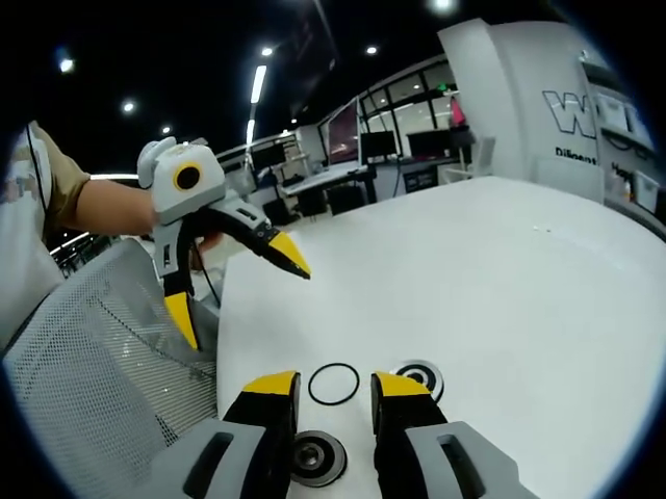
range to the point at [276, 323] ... 25.3 centimeters
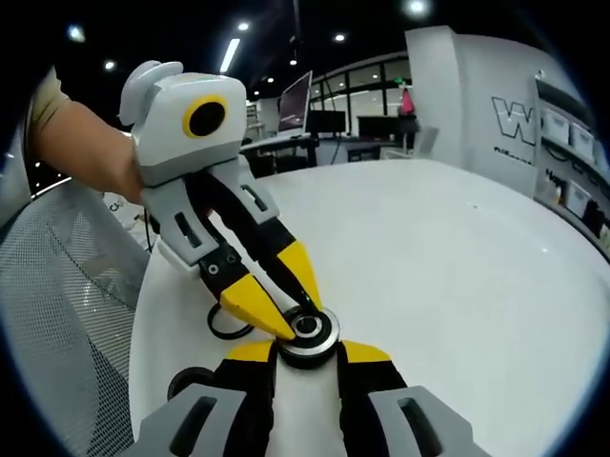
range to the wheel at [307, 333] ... 11.5 centimeters
